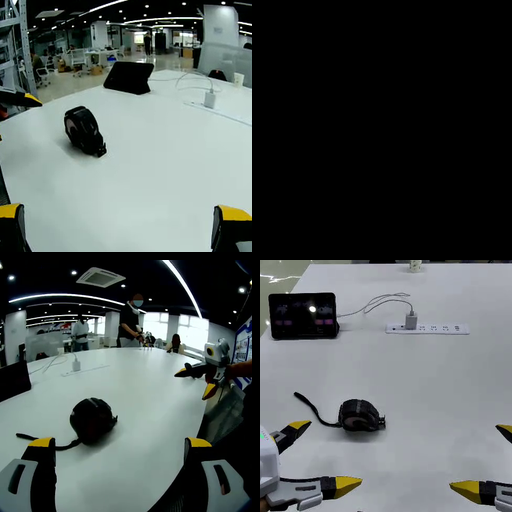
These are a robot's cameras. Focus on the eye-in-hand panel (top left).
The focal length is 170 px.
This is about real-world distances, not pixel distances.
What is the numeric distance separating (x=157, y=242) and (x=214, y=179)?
0.495 ft

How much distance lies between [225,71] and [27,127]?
4.131ft

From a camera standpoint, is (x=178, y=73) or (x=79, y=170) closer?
(x=79, y=170)

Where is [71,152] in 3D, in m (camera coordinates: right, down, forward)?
(-0.114, 0.056, 0.334)

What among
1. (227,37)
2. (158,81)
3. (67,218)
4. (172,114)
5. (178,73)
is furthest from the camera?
(227,37)

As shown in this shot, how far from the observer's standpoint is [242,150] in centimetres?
30.9

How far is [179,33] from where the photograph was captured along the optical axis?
190.09 inches

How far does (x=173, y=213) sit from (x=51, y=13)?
5.67m

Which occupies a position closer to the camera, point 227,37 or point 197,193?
point 197,193

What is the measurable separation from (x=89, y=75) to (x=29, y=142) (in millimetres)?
4094

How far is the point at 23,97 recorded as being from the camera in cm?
29.5

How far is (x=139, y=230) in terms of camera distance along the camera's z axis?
0.18 metres

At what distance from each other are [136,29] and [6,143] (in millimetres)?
5600

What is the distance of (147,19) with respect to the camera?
15.489 feet

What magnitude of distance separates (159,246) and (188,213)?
0.06m

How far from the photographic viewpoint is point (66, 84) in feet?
11.47

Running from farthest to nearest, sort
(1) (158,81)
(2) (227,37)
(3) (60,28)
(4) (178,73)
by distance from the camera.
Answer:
(3) (60,28), (2) (227,37), (4) (178,73), (1) (158,81)

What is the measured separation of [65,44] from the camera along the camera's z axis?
15.869 ft

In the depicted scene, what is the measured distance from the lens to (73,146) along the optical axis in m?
0.35

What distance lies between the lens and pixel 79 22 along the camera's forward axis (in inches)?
184.92

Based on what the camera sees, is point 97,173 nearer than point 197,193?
No

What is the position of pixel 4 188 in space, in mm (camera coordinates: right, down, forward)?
(-255, 133, 262)

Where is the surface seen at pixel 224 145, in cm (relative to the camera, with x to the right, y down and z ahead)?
(22.7, 4.4, 33.4)
